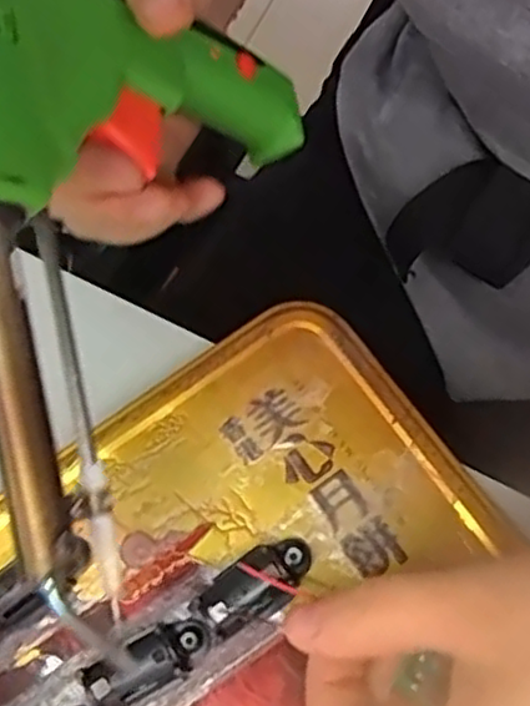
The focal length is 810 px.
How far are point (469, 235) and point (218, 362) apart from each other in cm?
15.9

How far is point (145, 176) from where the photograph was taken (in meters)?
0.224

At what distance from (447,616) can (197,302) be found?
28.5cm

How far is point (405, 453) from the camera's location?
0.794 ft

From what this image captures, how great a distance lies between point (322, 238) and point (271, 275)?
35 mm

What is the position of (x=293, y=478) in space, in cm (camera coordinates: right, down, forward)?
(0.9, 3.8, 24.2)

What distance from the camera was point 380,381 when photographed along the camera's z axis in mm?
252

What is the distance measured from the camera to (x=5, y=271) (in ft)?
0.589

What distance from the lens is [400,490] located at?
0.239 meters

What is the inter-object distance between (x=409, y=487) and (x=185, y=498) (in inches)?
2.67

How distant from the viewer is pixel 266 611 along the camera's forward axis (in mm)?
230

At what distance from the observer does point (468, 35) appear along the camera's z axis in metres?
0.266

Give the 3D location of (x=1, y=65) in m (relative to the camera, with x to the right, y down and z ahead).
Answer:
(-0.059, -0.064, 0.184)

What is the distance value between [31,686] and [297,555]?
0.084 m

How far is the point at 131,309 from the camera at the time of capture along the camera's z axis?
0.275m

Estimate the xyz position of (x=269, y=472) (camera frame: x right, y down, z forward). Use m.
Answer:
(0.002, 0.036, 0.244)

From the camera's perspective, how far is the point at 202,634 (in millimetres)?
230
